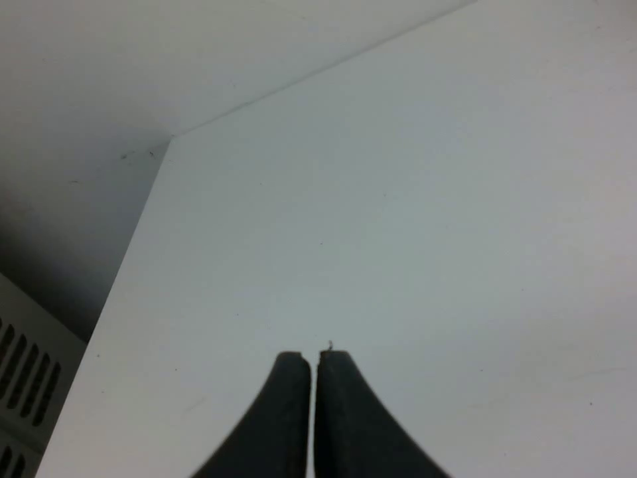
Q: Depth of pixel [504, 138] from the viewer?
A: 0.376 m
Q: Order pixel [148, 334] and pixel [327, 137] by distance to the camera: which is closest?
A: Pixel [148, 334]
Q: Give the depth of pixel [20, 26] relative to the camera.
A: 0.530 m
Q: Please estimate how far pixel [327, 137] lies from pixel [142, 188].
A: 0.274 m
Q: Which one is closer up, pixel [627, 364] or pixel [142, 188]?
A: Pixel [627, 364]
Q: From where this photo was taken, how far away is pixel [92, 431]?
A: 0.338 m
